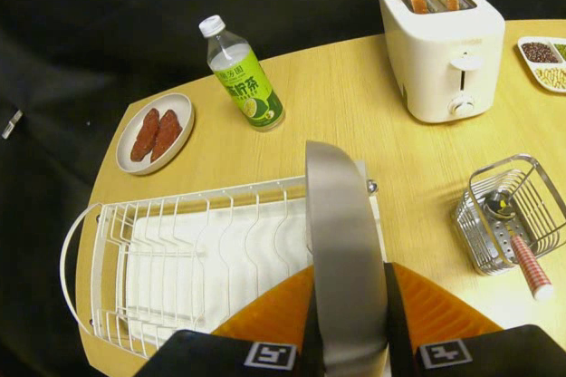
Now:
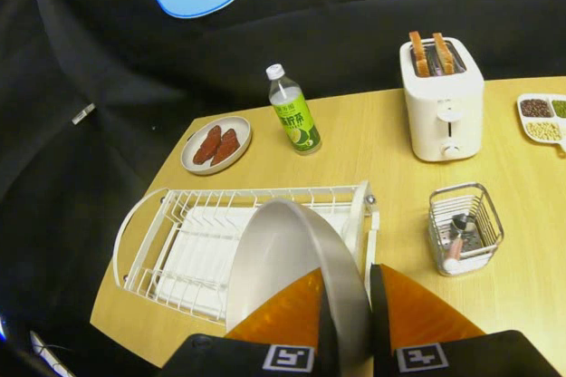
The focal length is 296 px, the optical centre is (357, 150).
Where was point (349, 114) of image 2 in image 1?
[314, 73]
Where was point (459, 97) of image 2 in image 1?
[477, 38]
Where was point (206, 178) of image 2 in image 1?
[148, 179]
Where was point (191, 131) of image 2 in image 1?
[125, 122]
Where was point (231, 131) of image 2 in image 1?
[170, 113]
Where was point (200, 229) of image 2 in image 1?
[155, 249]
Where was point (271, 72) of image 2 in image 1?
[206, 26]
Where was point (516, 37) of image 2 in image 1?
out of view
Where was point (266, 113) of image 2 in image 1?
[209, 84]
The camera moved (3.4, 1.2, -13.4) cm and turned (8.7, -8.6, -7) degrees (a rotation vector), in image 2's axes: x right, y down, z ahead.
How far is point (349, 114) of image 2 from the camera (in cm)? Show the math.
Match in image 1: (314, 73)
Lens distortion: too large to triangulate
Estimated depth ≈ 66.4 cm
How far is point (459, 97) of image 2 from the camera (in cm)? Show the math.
Match in image 1: (477, 38)
Lens distortion: too large to triangulate
Estimated depth ≈ 40.1 cm
